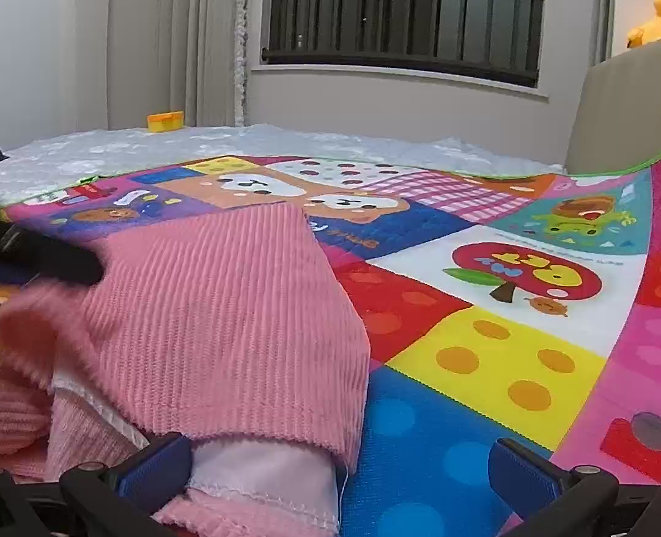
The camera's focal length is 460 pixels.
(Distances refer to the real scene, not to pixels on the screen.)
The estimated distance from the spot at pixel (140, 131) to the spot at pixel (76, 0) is 95.4 cm.
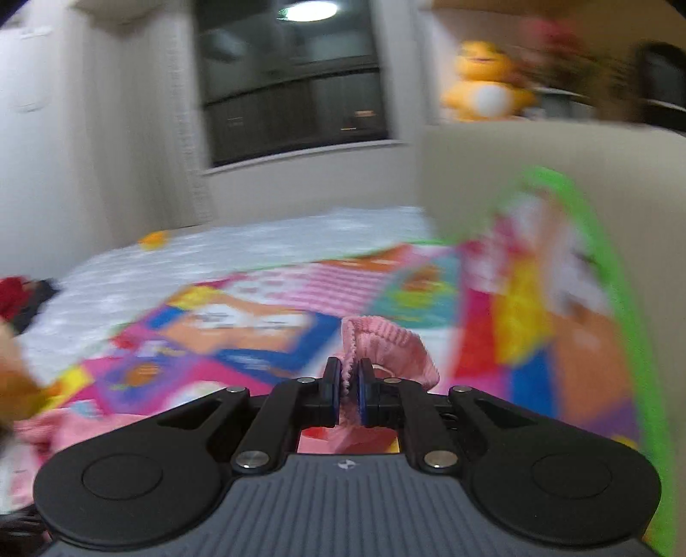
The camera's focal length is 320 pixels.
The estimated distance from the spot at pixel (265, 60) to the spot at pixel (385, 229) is 177.5 cm.
